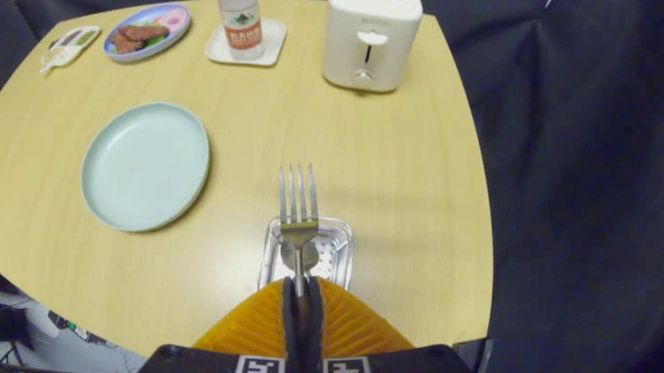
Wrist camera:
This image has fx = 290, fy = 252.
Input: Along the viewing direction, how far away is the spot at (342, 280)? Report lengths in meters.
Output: I'd say 0.314 m.
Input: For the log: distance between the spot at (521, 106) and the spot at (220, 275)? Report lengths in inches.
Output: Estimated: 34.3 in.
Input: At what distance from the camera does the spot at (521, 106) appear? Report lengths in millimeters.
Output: Approximately 691 mm.
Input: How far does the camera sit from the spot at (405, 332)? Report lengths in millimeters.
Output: 299 mm from the camera.
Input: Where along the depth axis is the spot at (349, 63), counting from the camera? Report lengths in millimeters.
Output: Maybe 376 mm.
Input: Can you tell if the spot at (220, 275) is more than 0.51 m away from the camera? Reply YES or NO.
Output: NO
